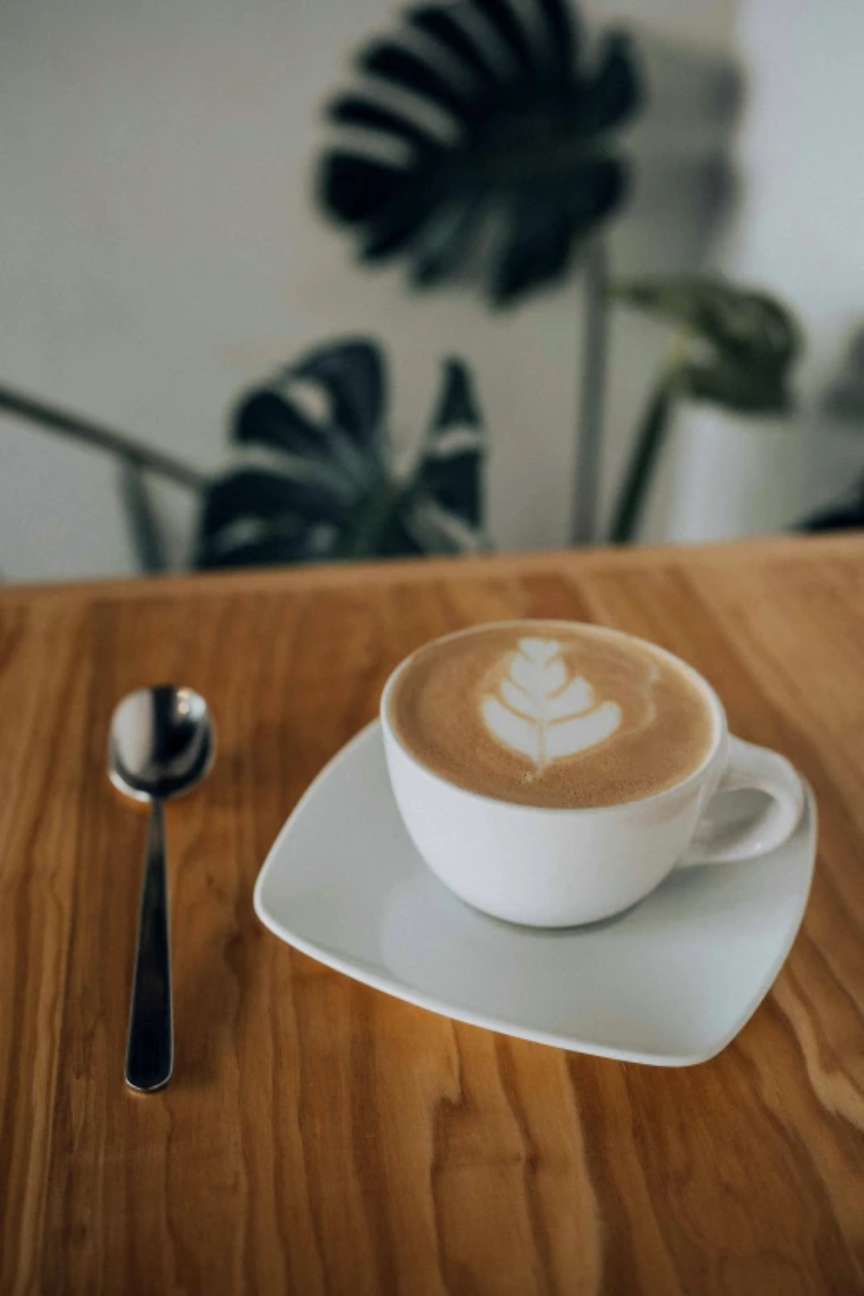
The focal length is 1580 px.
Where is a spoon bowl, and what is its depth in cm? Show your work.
Pixel: (159, 742)
Edges: (134, 796), (186, 689)
Apparent size = √((186 - 134)² + (796 - 689)²) = 119 px
Physical size ≈ 3.8 cm
Depth = focal length × physical size / apparent size = 1580 × 3.8 / 119 = 50.5 cm
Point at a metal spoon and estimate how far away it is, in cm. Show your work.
Pixel: (154, 773)
Edges: (148, 1091), (161, 684)
Apparent size = √((161 - 148)² + (1091 - 684)²) = 407 px
Physical size ≈ 12.6 cm
Depth = focal length × physical size / apparent size = 1580 × 12.6 / 407 = 48.9 cm
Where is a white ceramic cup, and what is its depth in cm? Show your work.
Pixel: (586, 841)
Edges: (414, 841), (801, 808)
Apparent size = √((801 - 414)² + (841 - 808)²) = 388 px
Physical size ≈ 10.1 cm
Depth = focal length × physical size / apparent size = 1580 × 10.1 / 388 = 41.1 cm
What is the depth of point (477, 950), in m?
0.417
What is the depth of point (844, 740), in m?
0.512
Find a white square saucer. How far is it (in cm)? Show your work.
Pixel: (513, 969)
Edges: (260, 874), (772, 979)
Apparent size = √((772 - 260)² + (979 - 874)²) = 523 px
Physical size ≈ 13.8 cm
Depth = focal length × physical size / apparent size = 1580 × 13.8 / 523 = 41.7 cm
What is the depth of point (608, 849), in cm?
40.2
